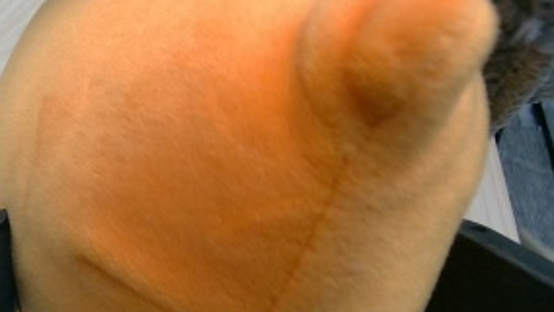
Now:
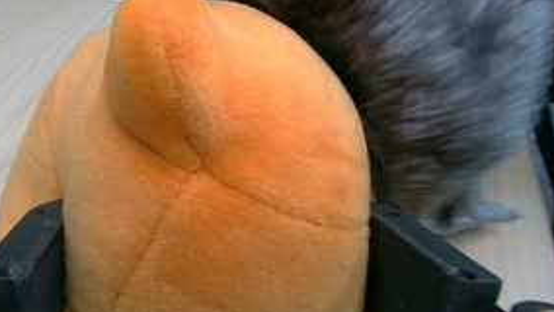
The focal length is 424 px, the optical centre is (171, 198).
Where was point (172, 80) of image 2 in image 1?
moved
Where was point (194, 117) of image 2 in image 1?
moved
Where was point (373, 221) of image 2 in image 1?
on the gripper
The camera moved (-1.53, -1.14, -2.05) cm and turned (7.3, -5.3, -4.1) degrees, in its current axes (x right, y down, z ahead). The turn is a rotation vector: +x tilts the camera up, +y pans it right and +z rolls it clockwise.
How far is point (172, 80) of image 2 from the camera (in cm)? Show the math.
In image 1: it moved, so can't triangulate
Depth ≈ 6.6 cm
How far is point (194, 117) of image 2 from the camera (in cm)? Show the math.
In image 1: it moved, so can't triangulate
Depth ≈ 6.8 cm
